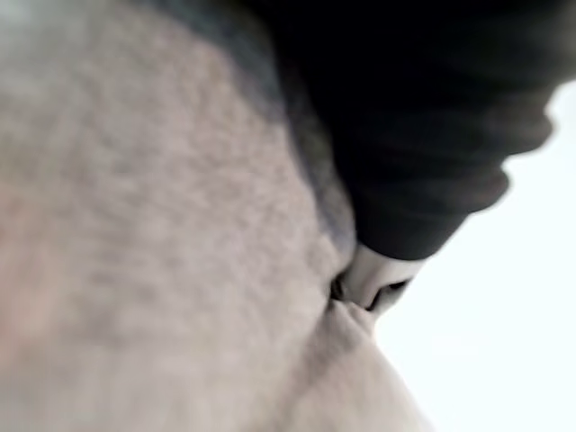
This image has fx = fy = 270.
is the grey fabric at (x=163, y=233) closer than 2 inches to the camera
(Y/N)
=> N
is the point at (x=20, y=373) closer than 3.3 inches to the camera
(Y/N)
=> Y
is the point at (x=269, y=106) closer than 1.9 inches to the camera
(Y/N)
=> N
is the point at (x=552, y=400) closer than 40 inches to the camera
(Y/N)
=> Y
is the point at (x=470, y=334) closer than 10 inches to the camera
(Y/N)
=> N
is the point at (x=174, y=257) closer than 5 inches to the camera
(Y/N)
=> Y
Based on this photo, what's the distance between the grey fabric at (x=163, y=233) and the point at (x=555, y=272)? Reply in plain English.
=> Looks like 31.1 inches.
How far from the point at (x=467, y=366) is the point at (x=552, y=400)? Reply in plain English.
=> Around 6.7 inches, point to point.
